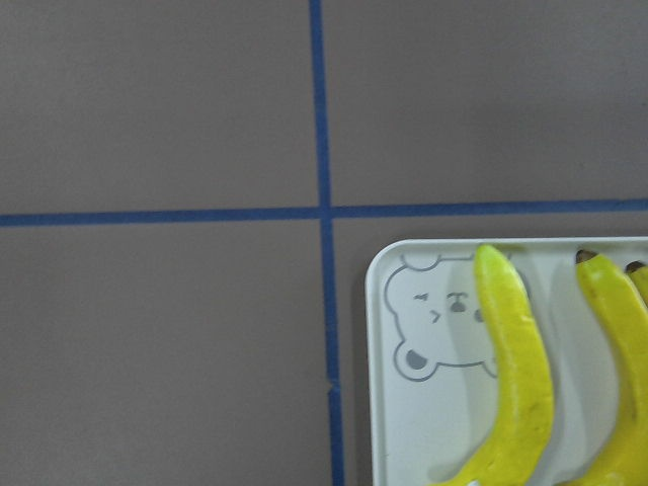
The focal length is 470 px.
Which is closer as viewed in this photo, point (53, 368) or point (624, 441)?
point (624, 441)

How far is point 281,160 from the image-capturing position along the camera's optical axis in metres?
0.339

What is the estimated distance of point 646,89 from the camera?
13.49 inches

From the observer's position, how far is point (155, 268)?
338 millimetres

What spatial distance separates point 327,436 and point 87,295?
0.660 feet

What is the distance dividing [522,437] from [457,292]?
10.3cm

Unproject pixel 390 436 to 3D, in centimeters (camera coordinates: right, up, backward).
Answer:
(4.7, -13.7, -33.7)

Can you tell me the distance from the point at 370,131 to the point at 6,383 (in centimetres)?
31.9

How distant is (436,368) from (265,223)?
0.161 m

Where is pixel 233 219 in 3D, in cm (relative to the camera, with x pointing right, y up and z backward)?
(-6.5, 1.9, -33.9)

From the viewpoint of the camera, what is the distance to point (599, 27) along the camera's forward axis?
0.341m

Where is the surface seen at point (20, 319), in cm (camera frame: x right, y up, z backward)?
(-21.8, -5.3, -33.7)

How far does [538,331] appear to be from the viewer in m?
0.312

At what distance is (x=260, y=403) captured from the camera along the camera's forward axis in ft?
1.121

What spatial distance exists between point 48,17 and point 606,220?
1.403ft

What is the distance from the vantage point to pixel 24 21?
33.3 centimetres

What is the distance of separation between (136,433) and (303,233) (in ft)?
0.619

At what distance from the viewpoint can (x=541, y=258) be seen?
34.2 cm

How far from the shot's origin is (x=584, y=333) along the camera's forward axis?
0.339m
